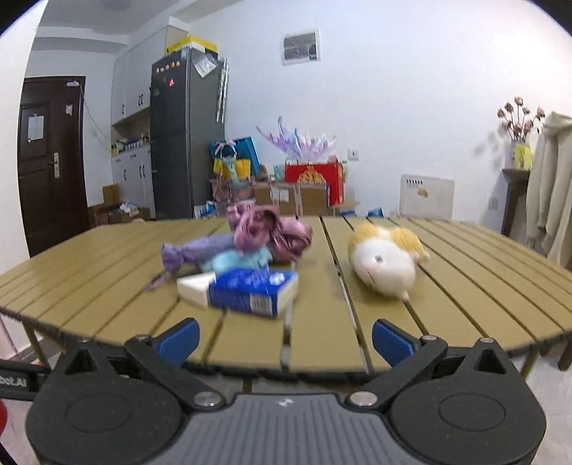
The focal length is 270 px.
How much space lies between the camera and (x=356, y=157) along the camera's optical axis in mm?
1963

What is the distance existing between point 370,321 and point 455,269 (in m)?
0.20

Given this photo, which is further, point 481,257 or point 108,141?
point 108,141

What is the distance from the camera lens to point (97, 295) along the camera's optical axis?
271 mm

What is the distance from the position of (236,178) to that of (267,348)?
2.03 meters

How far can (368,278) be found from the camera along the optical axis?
0.831 ft

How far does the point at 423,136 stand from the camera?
169.1cm

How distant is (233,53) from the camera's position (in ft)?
6.67

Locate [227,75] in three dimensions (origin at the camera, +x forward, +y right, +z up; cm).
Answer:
(214.0, -59.2, 181.2)

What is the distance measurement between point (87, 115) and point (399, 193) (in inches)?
144.77

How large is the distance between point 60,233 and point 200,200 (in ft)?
6.53

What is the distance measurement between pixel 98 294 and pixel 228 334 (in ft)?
0.66

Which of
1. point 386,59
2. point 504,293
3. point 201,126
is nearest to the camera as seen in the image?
point 504,293

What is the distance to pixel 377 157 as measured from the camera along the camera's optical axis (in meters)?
1.90

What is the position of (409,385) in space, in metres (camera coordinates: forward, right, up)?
(0.062, 0.034, -0.035)

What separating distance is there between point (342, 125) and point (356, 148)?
0.731ft

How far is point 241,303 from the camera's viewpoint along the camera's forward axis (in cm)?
23.8

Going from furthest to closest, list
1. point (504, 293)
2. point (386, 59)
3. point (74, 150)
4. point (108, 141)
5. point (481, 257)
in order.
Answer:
point (108, 141) → point (74, 150) → point (386, 59) → point (481, 257) → point (504, 293)

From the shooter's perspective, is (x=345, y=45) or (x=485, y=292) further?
(x=345, y=45)

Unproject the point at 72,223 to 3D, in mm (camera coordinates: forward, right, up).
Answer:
(2460, -2642, 433)

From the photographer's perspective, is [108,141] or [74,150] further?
[108,141]

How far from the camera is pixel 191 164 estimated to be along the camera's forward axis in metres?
2.02

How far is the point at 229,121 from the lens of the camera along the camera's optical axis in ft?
7.54
